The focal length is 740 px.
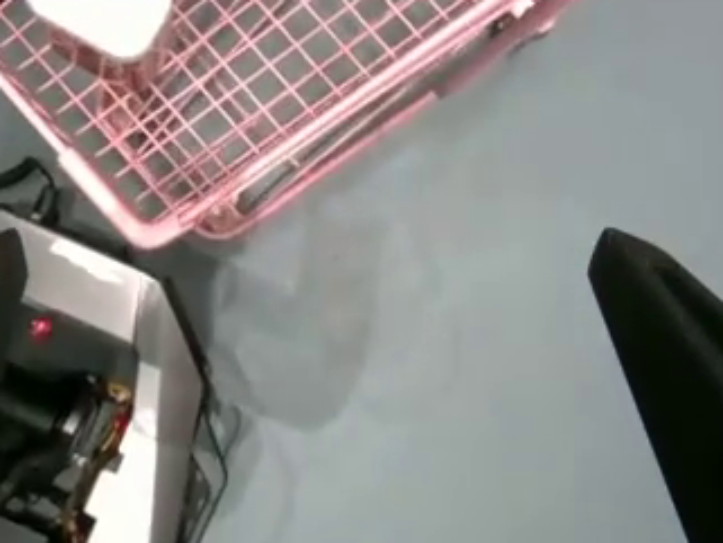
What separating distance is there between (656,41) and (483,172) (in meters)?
0.316

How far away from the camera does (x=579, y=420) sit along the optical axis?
1236mm

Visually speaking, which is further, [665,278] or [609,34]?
[609,34]

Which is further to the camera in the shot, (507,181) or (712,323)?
(507,181)

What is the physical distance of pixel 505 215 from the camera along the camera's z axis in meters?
1.172

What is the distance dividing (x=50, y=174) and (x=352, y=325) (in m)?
0.498

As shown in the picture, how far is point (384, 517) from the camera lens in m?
1.197

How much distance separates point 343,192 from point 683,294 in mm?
1014

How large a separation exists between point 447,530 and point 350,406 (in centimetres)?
26.2

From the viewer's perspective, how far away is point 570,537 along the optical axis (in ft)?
4.138

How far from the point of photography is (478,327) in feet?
3.891

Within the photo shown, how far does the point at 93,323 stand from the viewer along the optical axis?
35.28 inches

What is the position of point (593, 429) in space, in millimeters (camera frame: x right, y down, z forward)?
(355, 251, 1243)

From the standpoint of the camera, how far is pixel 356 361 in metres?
1.156

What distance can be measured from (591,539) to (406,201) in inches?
24.75

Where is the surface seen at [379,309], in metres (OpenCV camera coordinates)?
(0.019, 0.061, 1.153)

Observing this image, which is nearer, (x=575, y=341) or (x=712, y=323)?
(x=712, y=323)

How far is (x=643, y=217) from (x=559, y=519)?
1.616ft

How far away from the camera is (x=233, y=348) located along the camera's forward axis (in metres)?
1.116

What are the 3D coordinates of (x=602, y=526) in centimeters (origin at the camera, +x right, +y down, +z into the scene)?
(37.8, 41.2, 126.9)

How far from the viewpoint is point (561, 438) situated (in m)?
1.235
